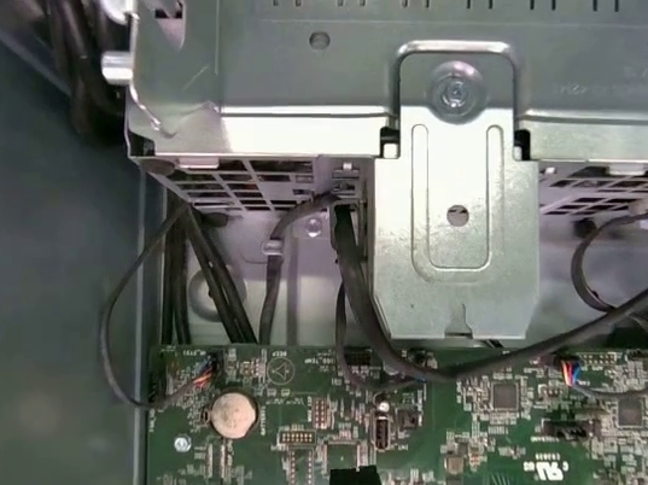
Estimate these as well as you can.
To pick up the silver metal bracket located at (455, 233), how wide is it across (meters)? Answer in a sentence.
The true width of the silver metal bracket located at (455, 233) is 0.048 m.
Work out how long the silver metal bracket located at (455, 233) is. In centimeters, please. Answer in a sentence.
Tip to tip, the silver metal bracket located at (455, 233) measures about 8.6 cm.
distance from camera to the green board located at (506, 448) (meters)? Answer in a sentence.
From where the picture was taken, the green board located at (506, 448) is about 0.217 m away.
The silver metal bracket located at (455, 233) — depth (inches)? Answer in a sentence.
Along the camera's viewing axis, the silver metal bracket located at (455, 233) is 5.4 in out.
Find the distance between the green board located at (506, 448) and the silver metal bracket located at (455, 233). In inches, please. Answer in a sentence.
The segment joining the green board located at (506, 448) and the silver metal bracket located at (455, 233) has a length of 5.0 in.
